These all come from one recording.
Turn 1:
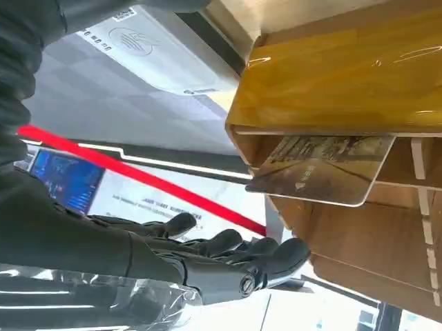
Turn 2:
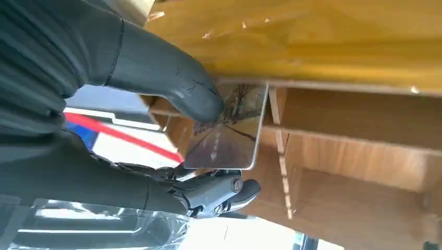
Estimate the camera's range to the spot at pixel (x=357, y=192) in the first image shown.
105 mm
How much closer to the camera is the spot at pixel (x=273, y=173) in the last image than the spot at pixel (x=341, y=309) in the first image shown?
3029 mm
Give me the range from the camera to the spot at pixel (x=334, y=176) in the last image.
259 mm
